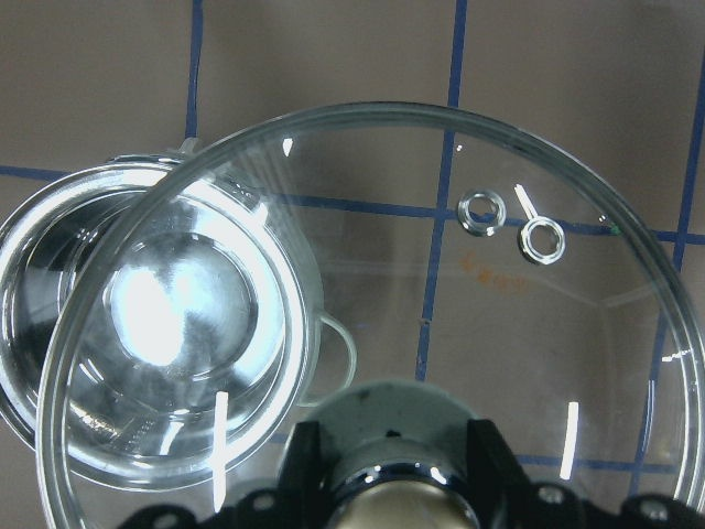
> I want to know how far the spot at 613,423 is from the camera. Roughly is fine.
About 52 centimeters.
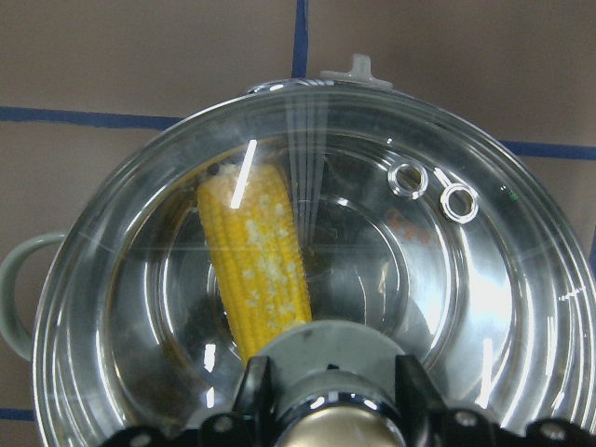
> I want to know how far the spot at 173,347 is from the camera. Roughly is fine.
About 24 centimeters.
